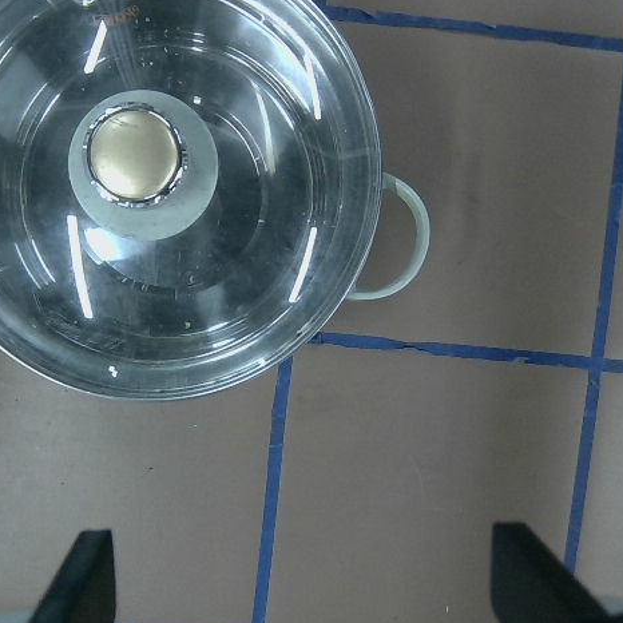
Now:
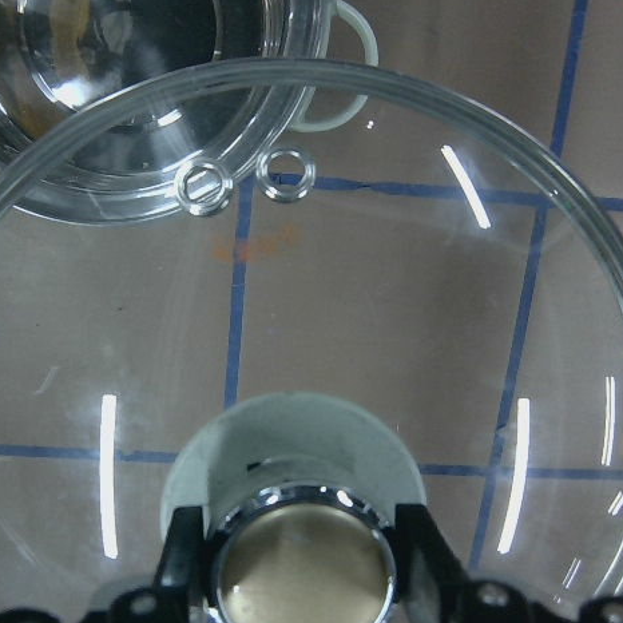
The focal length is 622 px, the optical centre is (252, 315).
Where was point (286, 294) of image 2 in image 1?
[327, 456]
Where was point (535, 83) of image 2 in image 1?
[578, 249]
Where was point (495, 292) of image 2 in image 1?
[547, 458]
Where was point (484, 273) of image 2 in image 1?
[535, 438]
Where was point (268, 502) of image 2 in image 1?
moved
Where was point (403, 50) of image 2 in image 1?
[445, 216]
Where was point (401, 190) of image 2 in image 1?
[446, 351]
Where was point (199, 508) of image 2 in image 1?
moved
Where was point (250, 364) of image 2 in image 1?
[287, 531]
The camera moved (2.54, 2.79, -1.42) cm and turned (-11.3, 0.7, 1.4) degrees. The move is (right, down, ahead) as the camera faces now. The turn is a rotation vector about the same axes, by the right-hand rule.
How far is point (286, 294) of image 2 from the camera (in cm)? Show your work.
In image 1: (327, 456)
Lens distortion: small
With the camera's turn undone = (327, 456) rotated by (11.3, -0.7, -1.4) degrees = (319, 329)
Shift in y = 329 − 294 = 35 px
Pixels from centre = 329 − 315 = 14 px
Depth = (focal length × move down − pixels from centre × move ahead) ÷ shift = (622 × 2.79 − 14 × (-1.42)) ÷ 35 = (1735.38 − (-19.88)) ÷ 35 = 1755.26 ÷ 35 = 50.2 cm
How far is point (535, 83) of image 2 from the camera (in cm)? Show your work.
In image 1: (578, 249)
Lens distortion: small
With the camera's turn undone = (578, 249) rotated by (11.3, -0.7, -1.4) degrees = (579, 113)
Shift in x = 579 − 535 = 44 px
Pixels from centre = 579 − 252 = 327 px
Depth = (focal length × move right − pixels from centre × move ahead) ÷ shift = (622 × 2.54 − 327 × (-1.42)) ÷ 44 = (1579.88 − (-464.34)) ÷ 44 = 2044.22 ÷ 44 = 46.5 cm
